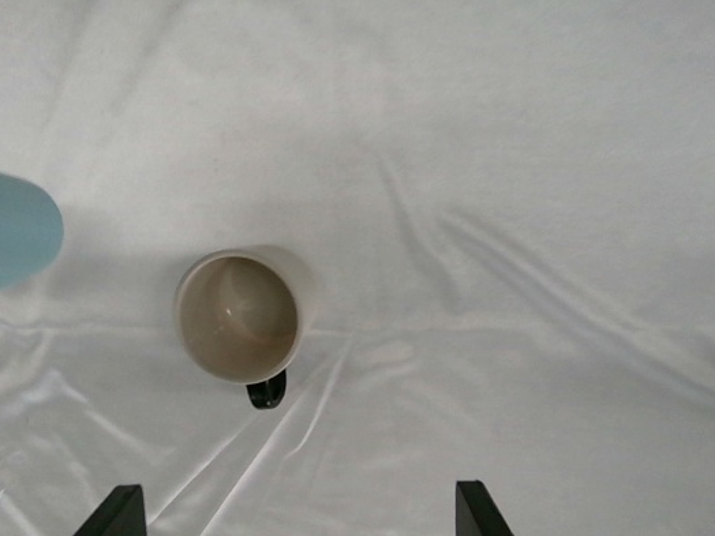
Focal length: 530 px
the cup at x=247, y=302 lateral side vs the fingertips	left
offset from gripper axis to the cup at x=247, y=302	left by 5.4 cm / up by 3.0 cm
